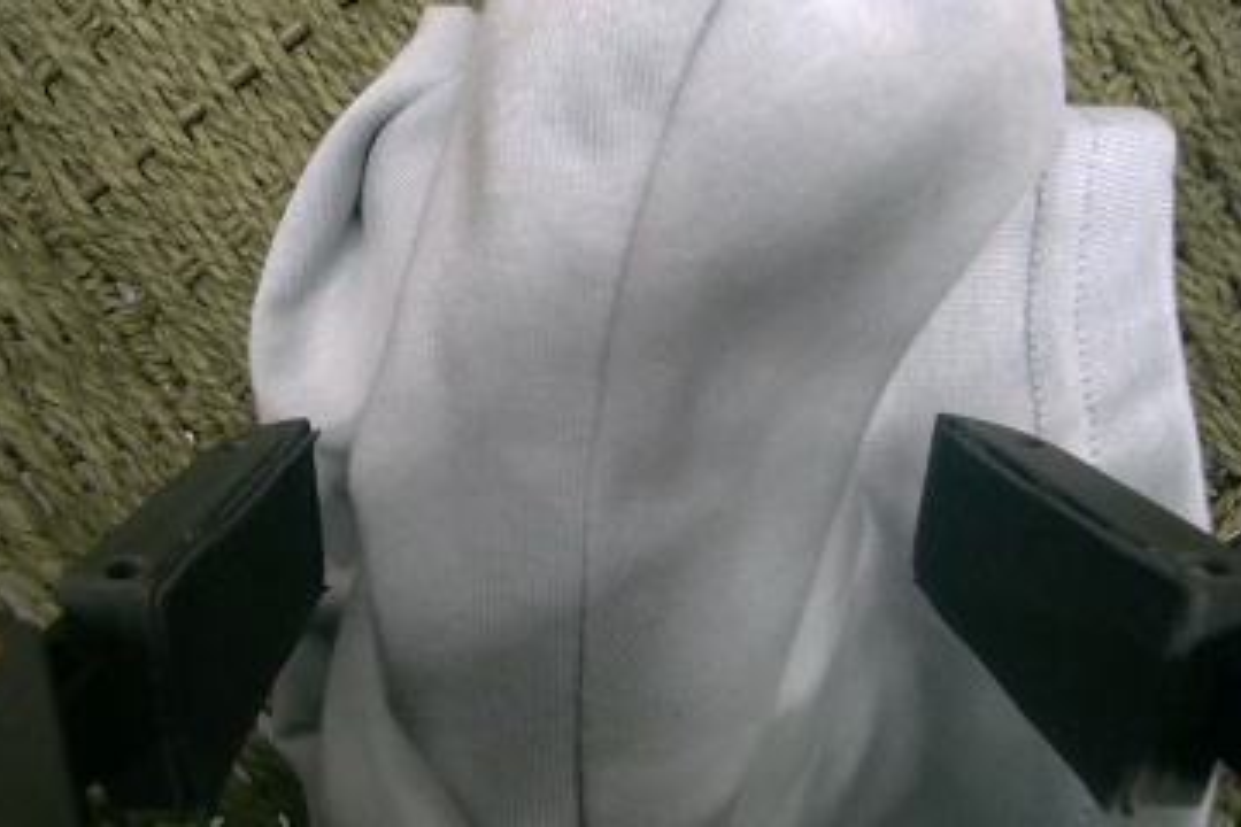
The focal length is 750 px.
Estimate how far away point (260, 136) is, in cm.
14.8
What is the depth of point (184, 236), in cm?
15.0
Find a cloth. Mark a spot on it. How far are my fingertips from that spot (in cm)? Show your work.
Where the fingertips would meet: at (605, 463), depth ≈ 11.4 cm
Cloth: at (673, 260), depth ≈ 6.9 cm
Forward = object depth − fingertip depth = 6.9 − 11.4 = -4.5 cm
Right of the fingertips ≈ 0.3 cm
Down from the fingertips ≈ -2.2 cm
Distance = √(forward² + right² + down²) = √((-4.5)² + 0.3² + (-2.2)²) = 5.0 cm
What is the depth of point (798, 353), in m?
0.072
